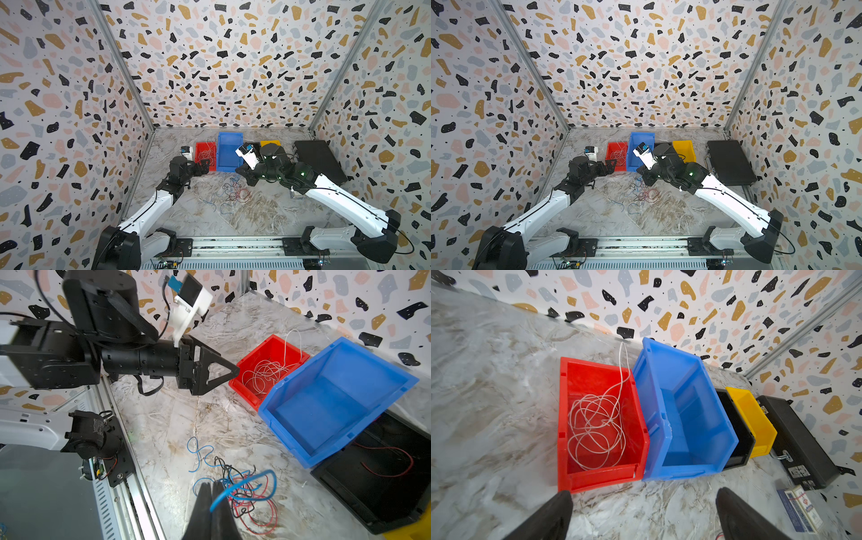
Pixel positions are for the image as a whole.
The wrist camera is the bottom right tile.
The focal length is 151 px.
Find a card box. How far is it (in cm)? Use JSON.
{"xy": [802, 511], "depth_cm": 36.6}
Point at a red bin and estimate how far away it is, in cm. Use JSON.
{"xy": [561, 410], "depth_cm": 19.3}
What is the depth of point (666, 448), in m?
0.206
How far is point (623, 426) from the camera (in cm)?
29.1
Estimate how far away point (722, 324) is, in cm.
52.2
